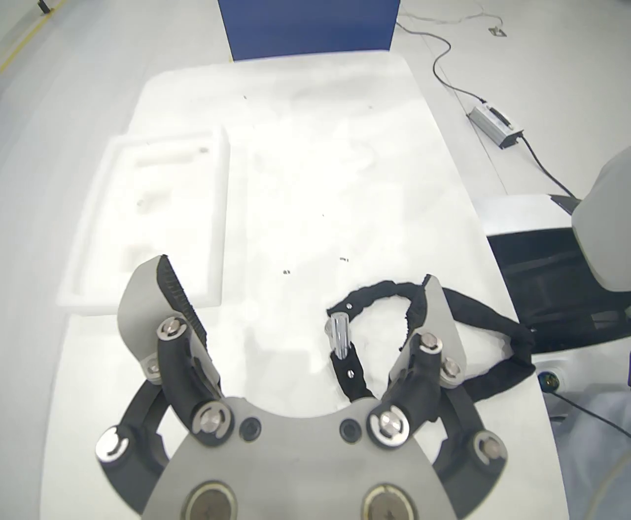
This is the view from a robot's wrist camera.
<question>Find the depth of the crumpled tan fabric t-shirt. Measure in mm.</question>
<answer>Can't see any crumpled tan fabric t-shirt</answer>
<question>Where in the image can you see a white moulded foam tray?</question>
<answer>187,216</answer>
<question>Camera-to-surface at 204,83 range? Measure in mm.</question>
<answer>497 mm</answer>
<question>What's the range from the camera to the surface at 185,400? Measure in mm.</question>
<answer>67 mm</answer>
